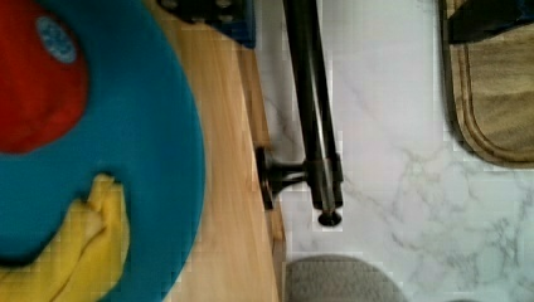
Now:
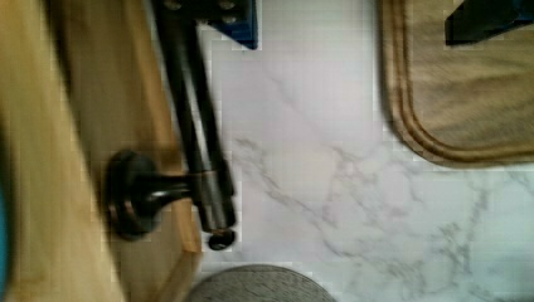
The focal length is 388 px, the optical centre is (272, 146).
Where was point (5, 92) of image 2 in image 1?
[196, 86]
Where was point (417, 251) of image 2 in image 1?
[473, 243]
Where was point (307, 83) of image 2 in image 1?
[382, 95]
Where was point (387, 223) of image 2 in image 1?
[447, 218]
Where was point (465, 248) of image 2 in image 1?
[514, 242]
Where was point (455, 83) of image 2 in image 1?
[509, 96]
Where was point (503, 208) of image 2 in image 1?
out of view
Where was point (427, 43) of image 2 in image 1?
[486, 62]
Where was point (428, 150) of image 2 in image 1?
[487, 151]
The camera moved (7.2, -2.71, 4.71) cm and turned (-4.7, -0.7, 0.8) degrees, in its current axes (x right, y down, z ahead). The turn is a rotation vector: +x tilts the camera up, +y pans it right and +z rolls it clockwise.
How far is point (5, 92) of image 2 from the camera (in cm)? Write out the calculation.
Match in image 1: (196, 86)
Lens distortion: small
Corrected for the turn = (196, 86) rotated by (4.7, 0.7, -0.8) degrees = (199, 54)
Shift in x = 199 - 5 = 194 px
Pixels from centre = 199 - 272 = -73 px
Depth = (focal length * move right - pixels from centre * move ahead) / shift = (388 * 7.2 - (-73) * 4.71) / 194 = (2793.6 - (-343.83)) / 194 = 3137.43 / 194 = 16.2 cm
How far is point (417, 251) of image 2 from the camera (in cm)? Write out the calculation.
Match in image 1: (473, 243)
Lens distortion: small
Corrected for the turn = (473, 243) rotated by (4.7, 0.7, -0.8) degrees = (477, 207)
Shift in x = 477 - 417 = 60 px
Pixels from centre = 477 - 272 = 205 px
Depth = (focal length * move right - pixels from centre * move ahead) / shift = (388 * 7.2 - 205 * 4.71) / 60 = (2793.6 - 965.55) / 60 = 1828.05 / 60 = 30.5 cm
